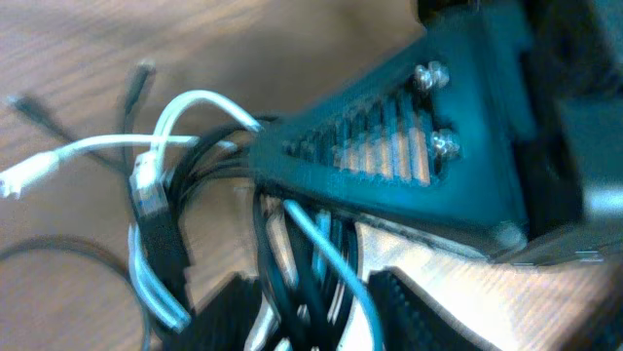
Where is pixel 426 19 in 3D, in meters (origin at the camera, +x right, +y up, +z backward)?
(0.050, 0.071, -0.141)

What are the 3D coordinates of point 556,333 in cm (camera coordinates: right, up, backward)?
(19.5, -12.7, -25.3)

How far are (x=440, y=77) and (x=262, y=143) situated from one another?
0.060 meters

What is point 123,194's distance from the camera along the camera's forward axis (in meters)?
0.245

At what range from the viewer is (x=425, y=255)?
25.6cm

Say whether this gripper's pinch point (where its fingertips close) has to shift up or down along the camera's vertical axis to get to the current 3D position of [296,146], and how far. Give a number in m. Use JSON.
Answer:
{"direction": "up", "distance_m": 0.043}

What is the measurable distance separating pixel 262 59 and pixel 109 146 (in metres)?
0.145

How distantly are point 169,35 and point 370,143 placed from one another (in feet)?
0.843

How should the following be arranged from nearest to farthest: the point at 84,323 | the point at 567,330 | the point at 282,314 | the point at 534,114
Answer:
1. the point at 534,114
2. the point at 282,314
3. the point at 84,323
4. the point at 567,330

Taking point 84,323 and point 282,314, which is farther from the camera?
point 84,323

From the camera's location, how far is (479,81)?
7.7 centimetres

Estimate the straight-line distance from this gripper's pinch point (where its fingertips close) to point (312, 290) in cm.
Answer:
0.1

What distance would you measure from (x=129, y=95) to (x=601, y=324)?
0.433 m

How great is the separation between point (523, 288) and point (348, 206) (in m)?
0.250

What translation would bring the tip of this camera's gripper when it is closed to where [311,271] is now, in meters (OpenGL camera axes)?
(0.000, 0.005, -0.001)

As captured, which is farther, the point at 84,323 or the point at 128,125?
the point at 128,125

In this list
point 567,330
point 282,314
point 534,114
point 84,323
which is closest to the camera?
point 534,114

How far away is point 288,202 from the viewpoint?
103 millimetres

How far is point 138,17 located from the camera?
276 millimetres

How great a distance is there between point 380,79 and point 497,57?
0.031 metres

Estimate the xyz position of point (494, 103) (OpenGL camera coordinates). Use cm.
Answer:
(4.2, 1.7, -7.4)

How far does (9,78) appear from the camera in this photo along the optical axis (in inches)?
10.04

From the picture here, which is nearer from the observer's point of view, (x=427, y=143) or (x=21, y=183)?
(x=427, y=143)

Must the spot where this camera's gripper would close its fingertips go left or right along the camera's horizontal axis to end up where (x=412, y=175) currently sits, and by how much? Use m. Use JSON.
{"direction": "right", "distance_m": 0.026}

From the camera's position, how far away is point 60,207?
0.238 metres

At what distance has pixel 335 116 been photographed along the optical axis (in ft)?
0.325

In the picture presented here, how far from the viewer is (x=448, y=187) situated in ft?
0.240
